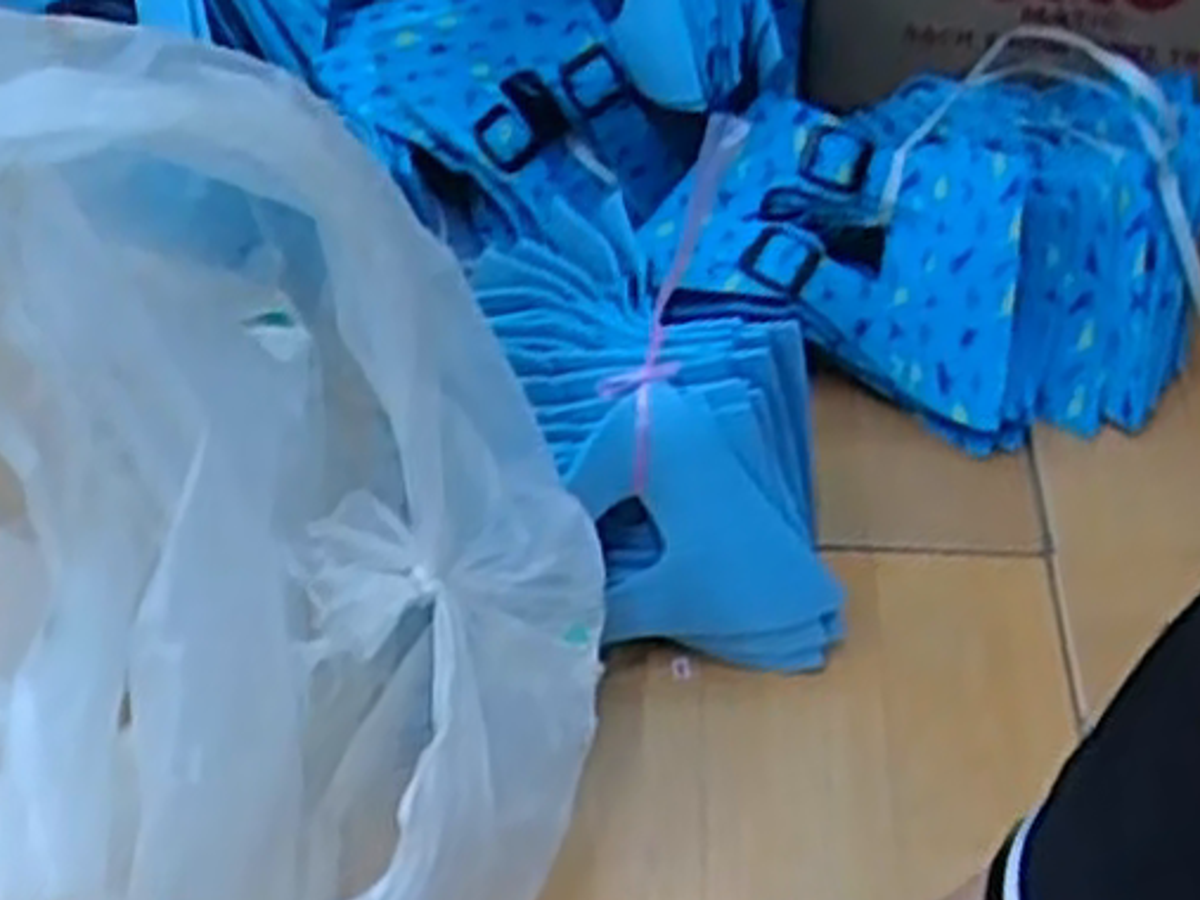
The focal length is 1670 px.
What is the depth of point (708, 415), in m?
0.677
